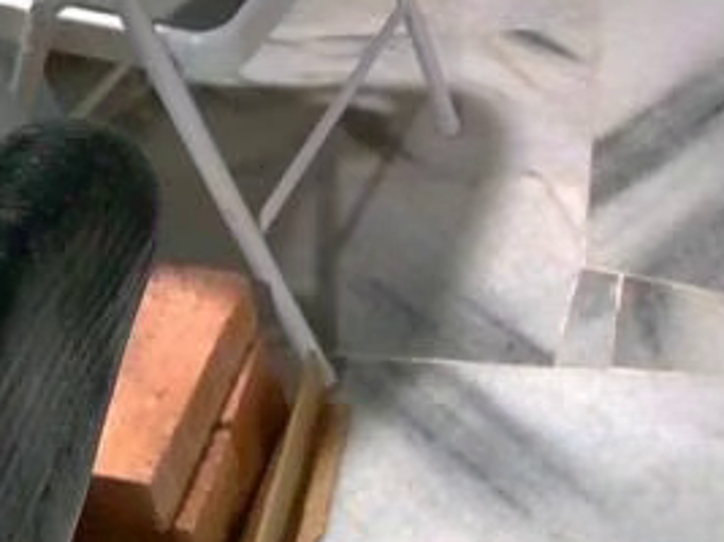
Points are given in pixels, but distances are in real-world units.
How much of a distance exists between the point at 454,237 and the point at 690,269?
0.817 feet

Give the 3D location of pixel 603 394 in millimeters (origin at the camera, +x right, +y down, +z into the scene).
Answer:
(224, 112, 1032)

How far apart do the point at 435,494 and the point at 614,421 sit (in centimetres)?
17.7

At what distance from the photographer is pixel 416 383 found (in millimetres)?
1066

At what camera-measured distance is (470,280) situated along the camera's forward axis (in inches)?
45.09

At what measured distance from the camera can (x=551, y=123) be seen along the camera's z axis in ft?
4.275

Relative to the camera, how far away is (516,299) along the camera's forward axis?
1.121 meters

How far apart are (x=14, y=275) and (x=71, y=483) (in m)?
0.017

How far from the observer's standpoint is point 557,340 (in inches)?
42.56

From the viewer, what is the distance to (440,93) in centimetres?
126.6

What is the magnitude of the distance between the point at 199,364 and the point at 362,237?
0.381m

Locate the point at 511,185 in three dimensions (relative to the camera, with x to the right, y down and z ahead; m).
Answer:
(0.169, -0.097, 1.237)

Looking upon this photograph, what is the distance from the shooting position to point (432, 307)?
1.125m

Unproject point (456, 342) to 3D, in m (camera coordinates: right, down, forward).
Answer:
(0.094, 0.068, 1.093)

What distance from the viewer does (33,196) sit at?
8.5 cm

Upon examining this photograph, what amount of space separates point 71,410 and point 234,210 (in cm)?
85.3

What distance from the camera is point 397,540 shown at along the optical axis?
0.959 meters

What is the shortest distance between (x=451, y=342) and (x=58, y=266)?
102.0cm
